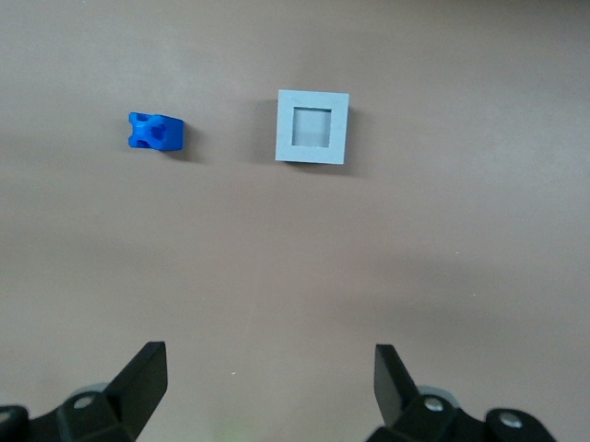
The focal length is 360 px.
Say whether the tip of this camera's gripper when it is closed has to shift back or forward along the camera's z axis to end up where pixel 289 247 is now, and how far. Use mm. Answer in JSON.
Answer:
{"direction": "forward", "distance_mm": 421}

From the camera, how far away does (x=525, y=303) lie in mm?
589

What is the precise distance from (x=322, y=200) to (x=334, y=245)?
76mm

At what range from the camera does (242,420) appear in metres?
0.64

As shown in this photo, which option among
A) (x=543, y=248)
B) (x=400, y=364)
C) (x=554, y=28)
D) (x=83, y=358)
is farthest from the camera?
(x=83, y=358)

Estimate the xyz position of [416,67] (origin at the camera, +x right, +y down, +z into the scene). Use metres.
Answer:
(0.173, -0.228, 0.521)

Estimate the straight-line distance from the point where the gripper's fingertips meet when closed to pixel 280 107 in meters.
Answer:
0.36

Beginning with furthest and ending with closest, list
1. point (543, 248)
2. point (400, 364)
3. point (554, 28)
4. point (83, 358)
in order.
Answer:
point (83, 358) > point (543, 248) > point (554, 28) > point (400, 364)

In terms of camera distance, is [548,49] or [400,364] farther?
[548,49]

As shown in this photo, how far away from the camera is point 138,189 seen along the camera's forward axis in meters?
0.56

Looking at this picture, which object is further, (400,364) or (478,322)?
(478,322)

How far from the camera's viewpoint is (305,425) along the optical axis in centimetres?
63.9

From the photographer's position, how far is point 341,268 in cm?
58.1

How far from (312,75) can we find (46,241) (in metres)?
0.51

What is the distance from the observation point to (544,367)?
61.1 cm

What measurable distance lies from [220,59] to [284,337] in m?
0.46

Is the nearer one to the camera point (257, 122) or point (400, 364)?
point (400, 364)

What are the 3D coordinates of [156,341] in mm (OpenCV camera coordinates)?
(-247, 207, 609)

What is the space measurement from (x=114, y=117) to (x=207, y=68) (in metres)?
0.16

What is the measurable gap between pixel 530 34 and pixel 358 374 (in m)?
0.60

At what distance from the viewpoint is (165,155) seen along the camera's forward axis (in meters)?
0.55

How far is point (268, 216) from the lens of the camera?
0.57 m

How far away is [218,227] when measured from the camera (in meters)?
0.57

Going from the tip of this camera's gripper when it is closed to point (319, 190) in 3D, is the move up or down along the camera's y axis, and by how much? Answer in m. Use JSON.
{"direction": "up", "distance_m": 0.103}

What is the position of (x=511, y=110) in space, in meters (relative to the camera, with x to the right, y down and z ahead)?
(0.320, -0.169, 0.531)

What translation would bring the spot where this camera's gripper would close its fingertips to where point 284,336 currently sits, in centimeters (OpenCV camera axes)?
(-1.6, 14.3, 45.1)

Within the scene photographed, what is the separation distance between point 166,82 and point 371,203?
1.186 ft
